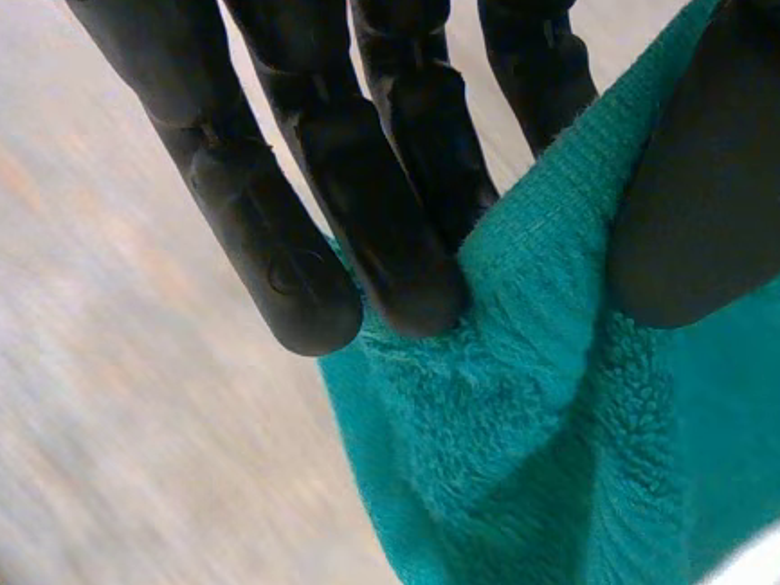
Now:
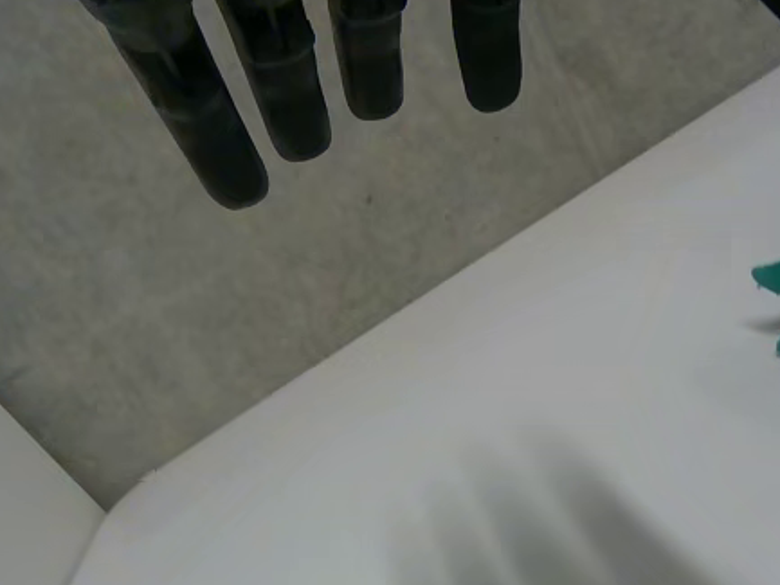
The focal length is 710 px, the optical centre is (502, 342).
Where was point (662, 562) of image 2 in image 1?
out of view
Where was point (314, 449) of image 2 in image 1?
out of view
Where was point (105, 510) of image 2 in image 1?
out of view
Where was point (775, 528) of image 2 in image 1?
out of view
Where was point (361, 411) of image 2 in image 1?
out of view
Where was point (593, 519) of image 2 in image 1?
out of view
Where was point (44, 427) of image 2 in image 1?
out of view
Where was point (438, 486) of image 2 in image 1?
out of view
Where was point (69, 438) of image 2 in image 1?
out of view
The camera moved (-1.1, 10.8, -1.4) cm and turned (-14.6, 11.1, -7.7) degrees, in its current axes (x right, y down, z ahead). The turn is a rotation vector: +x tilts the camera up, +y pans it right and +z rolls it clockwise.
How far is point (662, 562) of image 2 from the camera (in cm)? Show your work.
In image 1: out of view, so can't triangulate
Depth: about 24.3 cm
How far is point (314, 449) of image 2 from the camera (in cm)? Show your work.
In image 1: out of view, so can't triangulate
Depth: about 49.1 cm
